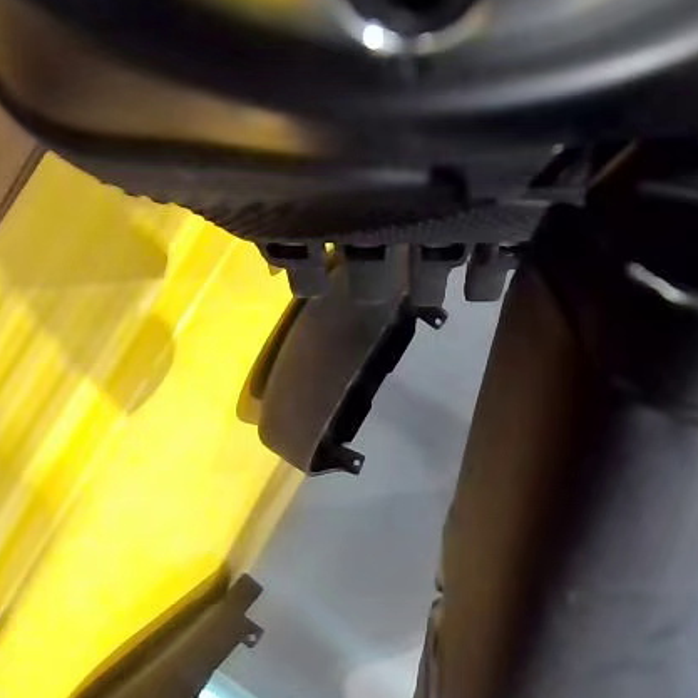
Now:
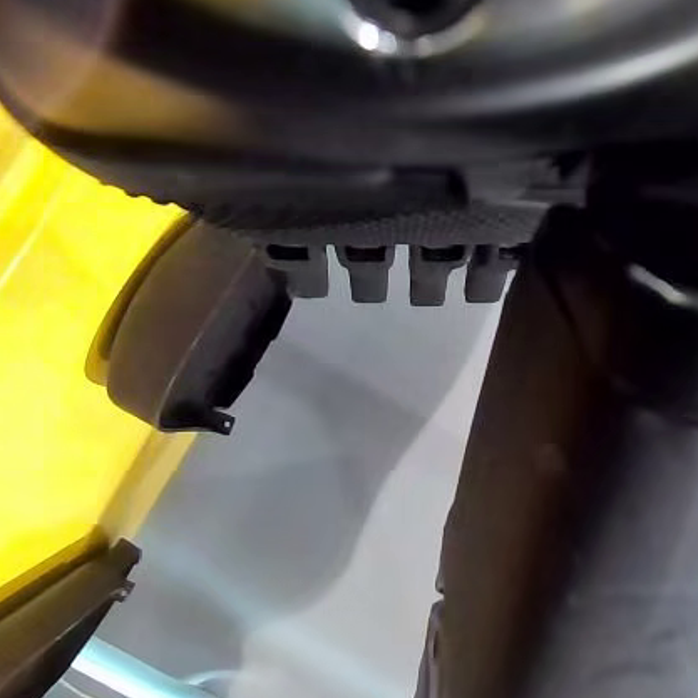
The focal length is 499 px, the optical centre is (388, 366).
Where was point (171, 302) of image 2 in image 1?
[325, 337]
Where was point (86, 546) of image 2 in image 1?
[213, 583]
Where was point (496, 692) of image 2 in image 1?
on the gripper
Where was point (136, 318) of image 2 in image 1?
[290, 356]
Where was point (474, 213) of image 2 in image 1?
on the gripper
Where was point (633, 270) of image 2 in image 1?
on the gripper
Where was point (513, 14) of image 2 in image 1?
on the gripper
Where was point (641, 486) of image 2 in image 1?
on the gripper
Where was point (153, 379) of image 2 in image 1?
[306, 421]
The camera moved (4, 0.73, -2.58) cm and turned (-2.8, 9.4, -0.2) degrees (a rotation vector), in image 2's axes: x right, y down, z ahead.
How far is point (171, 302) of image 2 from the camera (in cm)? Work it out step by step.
Match in image 1: (325, 337)
Lens distortion: small
Without the rotation = (325, 337) rotated by (2.8, -9.4, 0.2) degrees = (239, 311)
Shift in x = 239 - 171 = 68 px
Pixels from centre = 239 - 388 = -149 px
Depth = (focal length * move right - pixels from centre * move ahead) / shift = (499 * 4 - (-149) * (-2.58)) / 68 = (1996 - 384.42) / 68 = 1611.58 / 68 = 23.7 cm
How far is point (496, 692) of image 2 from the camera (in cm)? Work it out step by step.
Match in image 1: it moves with the camera, so can't triangulate
Depth by eye: about 6.0 cm
